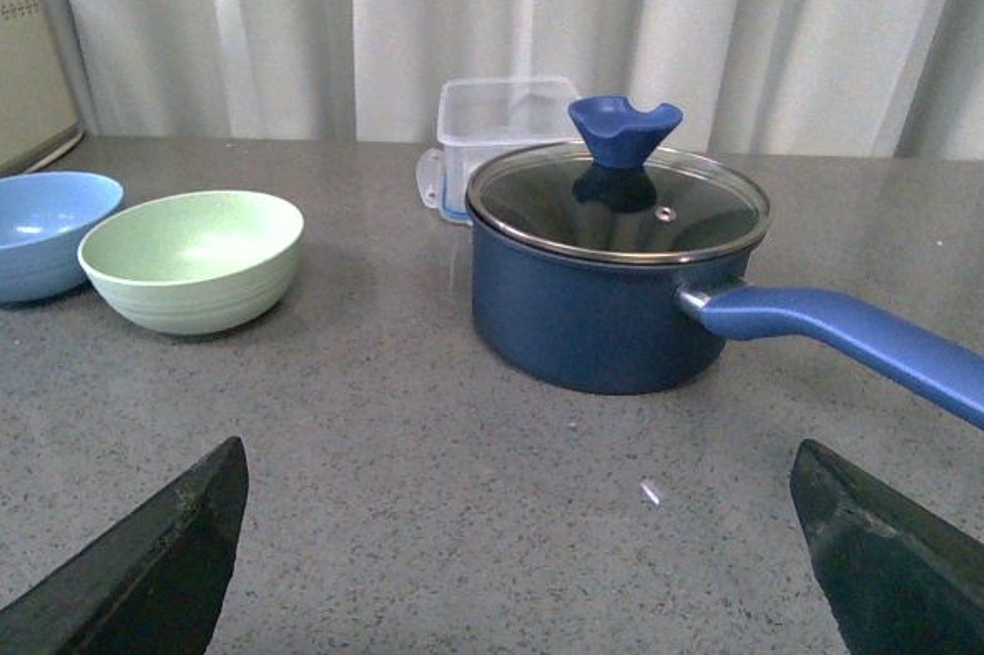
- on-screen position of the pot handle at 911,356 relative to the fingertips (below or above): above
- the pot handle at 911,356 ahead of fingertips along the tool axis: 0.122 m
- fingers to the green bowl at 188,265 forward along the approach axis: 0.348 m
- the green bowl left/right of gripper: left
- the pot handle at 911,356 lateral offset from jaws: right: 0.158 m
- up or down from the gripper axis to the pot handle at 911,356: down
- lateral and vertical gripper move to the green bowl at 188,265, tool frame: left: 0.198 m, then down: 0.141 m
